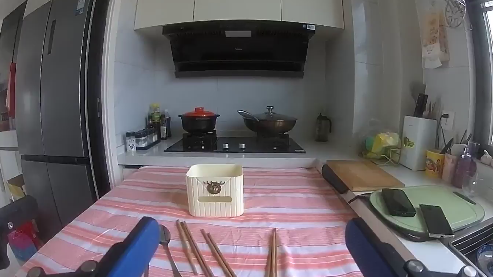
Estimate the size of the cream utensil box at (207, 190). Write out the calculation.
Real span ~ 15.8 cm
Edge pixels: (187, 191), (242, 190)
Span in pixels = sqrt((242 - 187)**2 + (191 - 190)**2) = 55 px
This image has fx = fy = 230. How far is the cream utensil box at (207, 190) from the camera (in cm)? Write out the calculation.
Depth = focal length * real span / span in pixels = 230 * 15.8 / 55 = 66.1 cm
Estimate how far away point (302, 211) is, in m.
0.667
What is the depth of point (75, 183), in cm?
102.4
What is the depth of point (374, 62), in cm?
105.2
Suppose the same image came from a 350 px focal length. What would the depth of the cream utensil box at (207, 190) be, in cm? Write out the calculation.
Depth = focal length * real span / span in pixels = 350 * 15.8 / 55 = 100.5 cm
